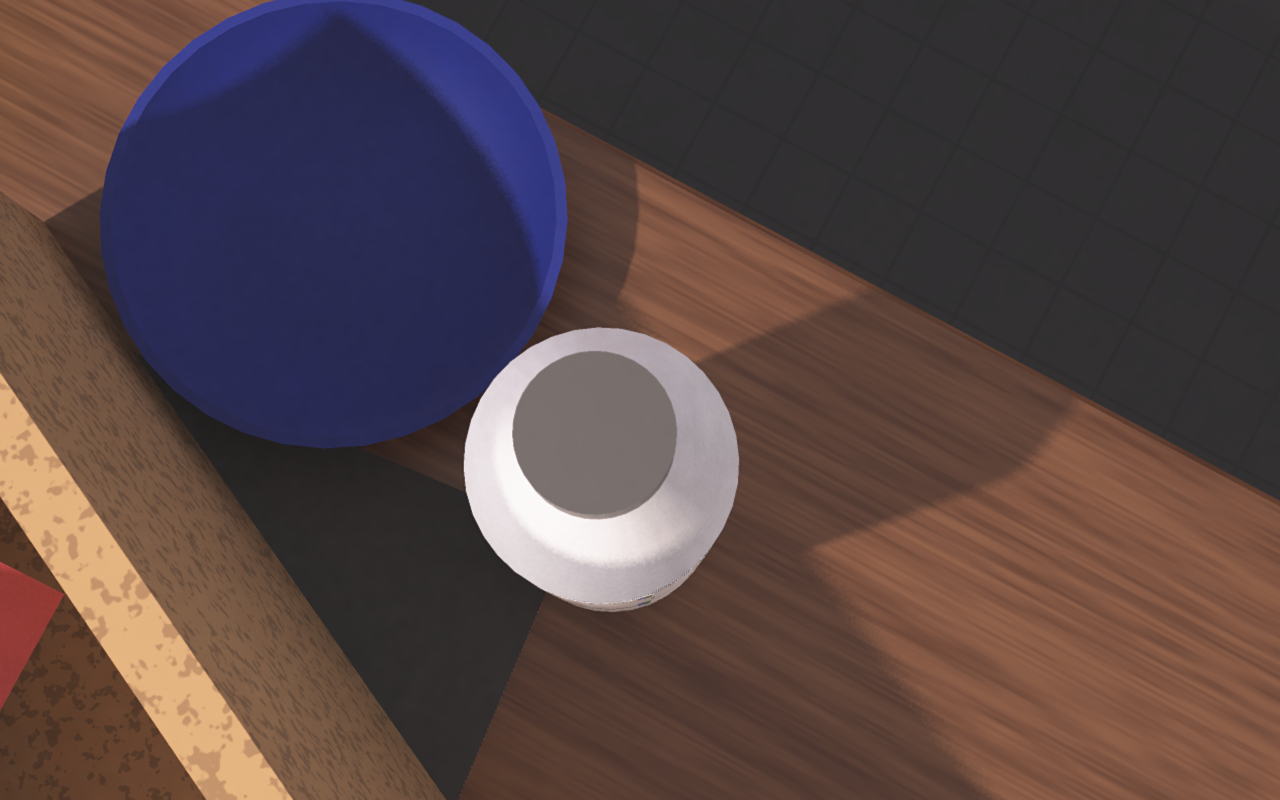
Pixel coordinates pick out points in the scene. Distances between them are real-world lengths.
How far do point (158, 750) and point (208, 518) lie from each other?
88 mm

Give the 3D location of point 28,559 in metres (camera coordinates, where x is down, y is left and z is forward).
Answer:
(0.045, 0.172, 0.508)

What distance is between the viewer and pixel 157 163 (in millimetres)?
507

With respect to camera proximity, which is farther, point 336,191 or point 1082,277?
point 1082,277

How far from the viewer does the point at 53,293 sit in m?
0.460

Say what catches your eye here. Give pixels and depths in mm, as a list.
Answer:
- bottle (602, 467): 326 mm

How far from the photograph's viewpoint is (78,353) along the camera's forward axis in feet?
1.430

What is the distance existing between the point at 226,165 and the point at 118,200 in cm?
3.5

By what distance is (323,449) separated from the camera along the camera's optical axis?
515 mm

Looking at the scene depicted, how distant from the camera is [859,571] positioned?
511 mm

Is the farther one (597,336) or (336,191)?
(336,191)

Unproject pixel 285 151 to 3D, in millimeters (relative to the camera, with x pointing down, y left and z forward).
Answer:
(-72, 103, 522)

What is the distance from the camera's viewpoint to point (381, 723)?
48.6 centimetres

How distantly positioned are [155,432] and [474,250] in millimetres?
107

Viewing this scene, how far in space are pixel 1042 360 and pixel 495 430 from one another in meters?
0.941

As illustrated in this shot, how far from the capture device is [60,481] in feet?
1.126

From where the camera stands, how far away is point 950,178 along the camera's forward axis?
4.175 feet

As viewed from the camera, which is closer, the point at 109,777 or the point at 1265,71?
the point at 109,777
